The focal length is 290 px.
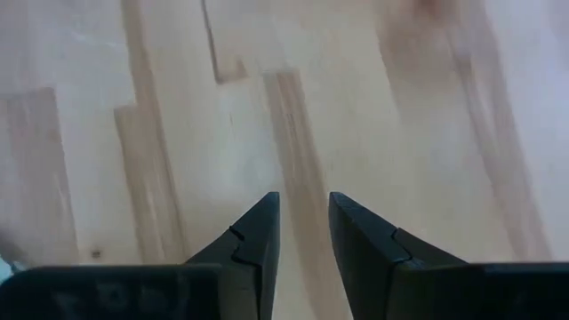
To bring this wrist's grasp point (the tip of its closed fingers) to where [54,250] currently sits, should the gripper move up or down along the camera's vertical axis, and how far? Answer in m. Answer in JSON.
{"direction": "down", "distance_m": 0.029}

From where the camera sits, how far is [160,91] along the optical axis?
152mm

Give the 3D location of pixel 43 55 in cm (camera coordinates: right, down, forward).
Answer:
(-13.0, -5.6, 15.7)

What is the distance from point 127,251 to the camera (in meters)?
0.146

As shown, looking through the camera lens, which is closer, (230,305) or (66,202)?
(230,305)

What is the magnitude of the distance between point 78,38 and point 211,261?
0.162m

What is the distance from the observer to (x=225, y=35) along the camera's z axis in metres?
0.153

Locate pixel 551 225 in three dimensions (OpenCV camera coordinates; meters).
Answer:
(0.131, 0.032, 0.139)

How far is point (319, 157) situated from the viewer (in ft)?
0.480

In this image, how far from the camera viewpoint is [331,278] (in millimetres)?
141

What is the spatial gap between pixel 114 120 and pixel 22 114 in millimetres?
51

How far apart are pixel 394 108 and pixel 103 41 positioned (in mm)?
159

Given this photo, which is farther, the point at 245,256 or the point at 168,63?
the point at 168,63

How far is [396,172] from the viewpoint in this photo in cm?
14.4

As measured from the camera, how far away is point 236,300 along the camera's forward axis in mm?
48

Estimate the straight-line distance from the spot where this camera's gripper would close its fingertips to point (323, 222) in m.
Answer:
0.038

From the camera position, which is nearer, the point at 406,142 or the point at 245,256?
the point at 245,256

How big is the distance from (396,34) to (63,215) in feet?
0.648

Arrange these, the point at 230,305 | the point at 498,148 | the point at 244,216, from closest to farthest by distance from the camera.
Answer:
the point at 230,305 → the point at 244,216 → the point at 498,148

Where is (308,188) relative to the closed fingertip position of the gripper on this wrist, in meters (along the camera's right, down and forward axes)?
(0.003, -0.004, 0.036)

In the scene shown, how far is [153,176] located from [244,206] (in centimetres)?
5.0

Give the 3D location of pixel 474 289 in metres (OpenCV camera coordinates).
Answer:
(0.024, 0.016, 0.036)

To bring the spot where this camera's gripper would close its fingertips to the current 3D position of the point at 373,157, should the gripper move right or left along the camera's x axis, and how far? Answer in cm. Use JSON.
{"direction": "right", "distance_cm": 3.5}

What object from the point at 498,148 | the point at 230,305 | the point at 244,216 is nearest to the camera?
the point at 230,305

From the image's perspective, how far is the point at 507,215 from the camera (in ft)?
0.459

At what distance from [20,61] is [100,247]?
0.363ft

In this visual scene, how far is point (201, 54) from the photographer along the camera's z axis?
153mm
